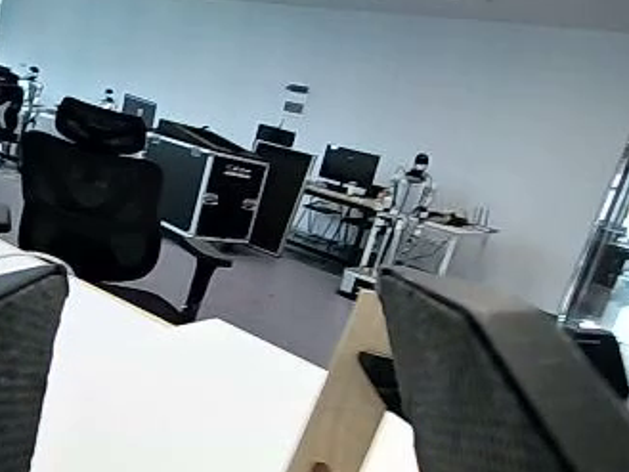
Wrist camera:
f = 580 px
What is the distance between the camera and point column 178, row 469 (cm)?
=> I'd say 50.8 cm.
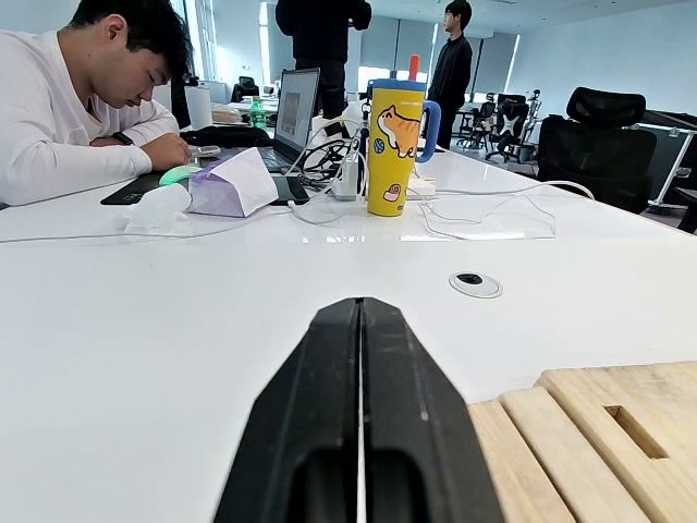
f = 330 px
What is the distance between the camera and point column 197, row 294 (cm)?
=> I'd say 32.8 cm.
